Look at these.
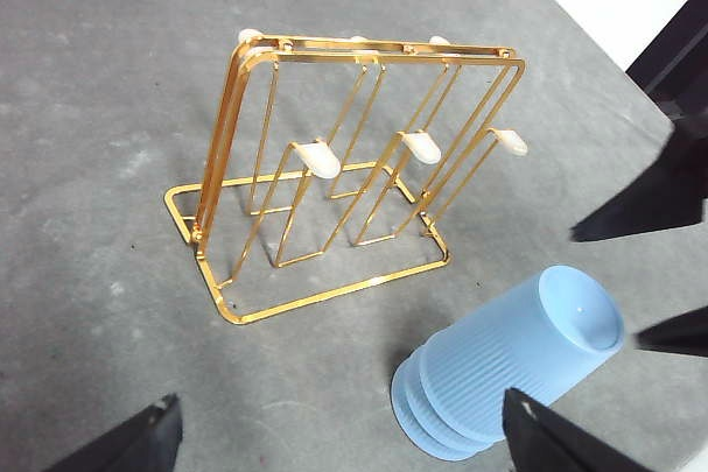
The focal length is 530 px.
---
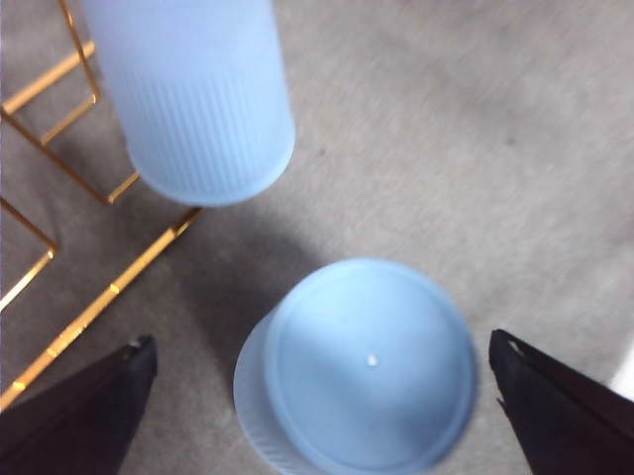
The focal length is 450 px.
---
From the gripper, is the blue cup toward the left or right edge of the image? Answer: Left.
